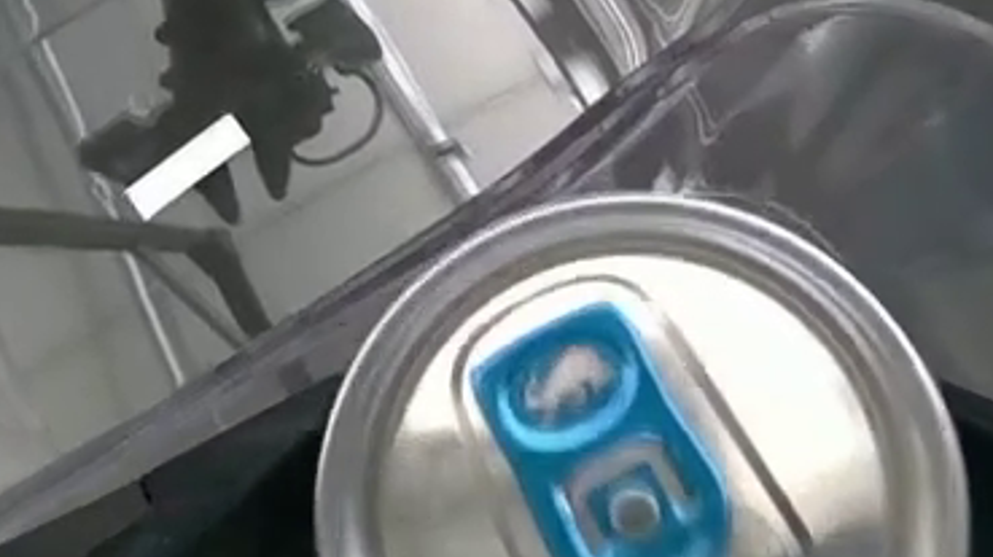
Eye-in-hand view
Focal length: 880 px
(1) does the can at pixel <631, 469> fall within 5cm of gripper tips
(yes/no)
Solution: yes
